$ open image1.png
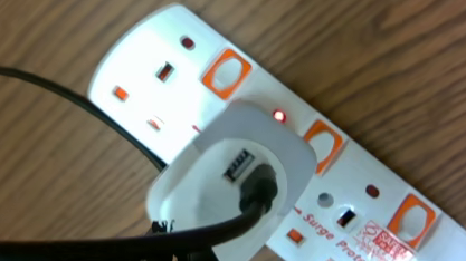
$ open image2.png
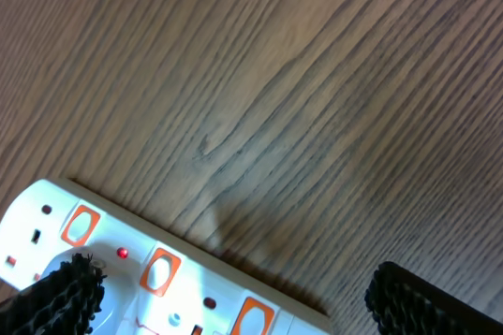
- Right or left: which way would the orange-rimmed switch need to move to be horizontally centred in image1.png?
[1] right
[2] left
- 2
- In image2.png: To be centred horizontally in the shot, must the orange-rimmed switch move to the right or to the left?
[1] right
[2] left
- 1
